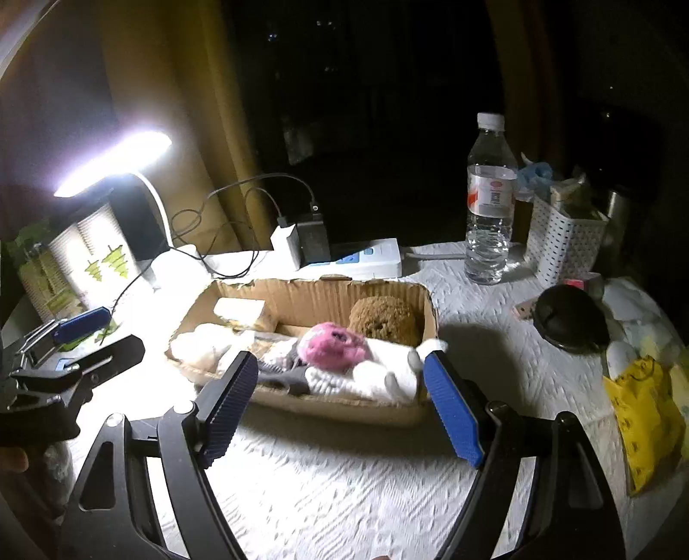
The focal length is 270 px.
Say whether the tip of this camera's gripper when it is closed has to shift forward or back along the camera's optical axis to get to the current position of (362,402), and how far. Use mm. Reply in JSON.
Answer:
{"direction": "forward", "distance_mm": 36}

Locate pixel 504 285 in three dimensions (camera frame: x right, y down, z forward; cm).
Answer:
(23.1, 0.7, 32.5)

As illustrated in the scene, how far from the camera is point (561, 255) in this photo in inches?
10.28

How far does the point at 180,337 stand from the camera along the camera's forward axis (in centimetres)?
24.5

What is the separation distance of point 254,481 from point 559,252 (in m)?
0.43

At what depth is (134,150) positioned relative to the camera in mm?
191

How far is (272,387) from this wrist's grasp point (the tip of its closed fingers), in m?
0.09

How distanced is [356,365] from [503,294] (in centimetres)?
24.4

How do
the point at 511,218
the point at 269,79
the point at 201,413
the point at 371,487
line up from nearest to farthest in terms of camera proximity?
the point at 201,413 → the point at 371,487 → the point at 511,218 → the point at 269,79

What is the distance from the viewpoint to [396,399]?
0.534ft

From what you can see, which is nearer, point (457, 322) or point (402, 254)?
point (457, 322)

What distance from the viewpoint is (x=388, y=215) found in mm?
644

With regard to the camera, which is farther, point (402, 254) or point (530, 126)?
point (530, 126)

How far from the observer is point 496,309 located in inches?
11.61

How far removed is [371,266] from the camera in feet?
1.22

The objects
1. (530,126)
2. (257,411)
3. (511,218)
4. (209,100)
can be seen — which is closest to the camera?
(257,411)

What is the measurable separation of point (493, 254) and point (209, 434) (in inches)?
13.75

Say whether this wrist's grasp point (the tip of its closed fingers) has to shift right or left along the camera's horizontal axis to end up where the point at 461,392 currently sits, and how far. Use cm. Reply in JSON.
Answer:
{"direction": "right", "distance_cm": 4.2}

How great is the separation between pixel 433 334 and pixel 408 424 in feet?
0.27

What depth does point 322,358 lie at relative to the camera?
191 millimetres

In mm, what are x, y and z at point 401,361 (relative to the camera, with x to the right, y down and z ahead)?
(43, 57, 178)

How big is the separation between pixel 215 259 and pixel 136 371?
0.895 feet

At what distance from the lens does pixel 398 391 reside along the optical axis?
0.17 meters

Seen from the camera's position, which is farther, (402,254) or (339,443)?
(402,254)

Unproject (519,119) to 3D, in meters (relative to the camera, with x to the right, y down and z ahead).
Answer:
(0.557, -0.507, 0.572)

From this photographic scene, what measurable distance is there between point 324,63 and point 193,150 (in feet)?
1.09

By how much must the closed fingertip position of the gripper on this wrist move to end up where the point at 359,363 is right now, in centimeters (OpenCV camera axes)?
(1.3, 2.6, 6.6)
